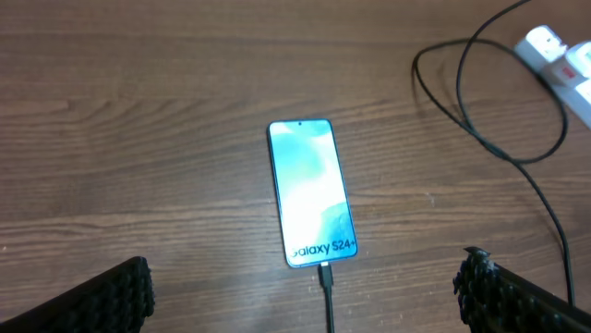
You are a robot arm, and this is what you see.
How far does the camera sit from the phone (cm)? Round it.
32 cm.
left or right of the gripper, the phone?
Right.
